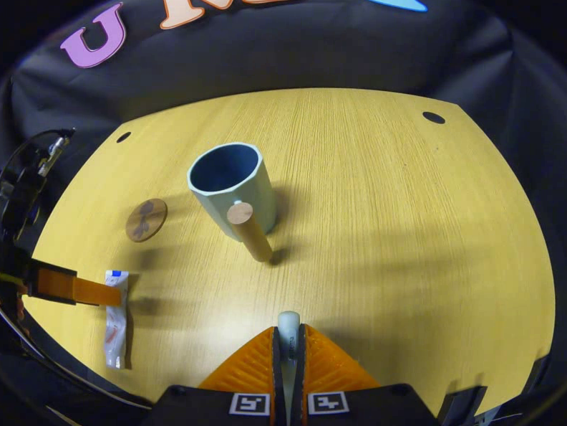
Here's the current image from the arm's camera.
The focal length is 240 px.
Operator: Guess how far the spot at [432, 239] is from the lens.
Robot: 24.4 cm from the camera.
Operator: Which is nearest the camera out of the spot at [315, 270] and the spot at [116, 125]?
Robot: The spot at [315, 270] is closer.
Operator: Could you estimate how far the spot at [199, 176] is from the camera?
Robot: Roughly 23.9 cm.
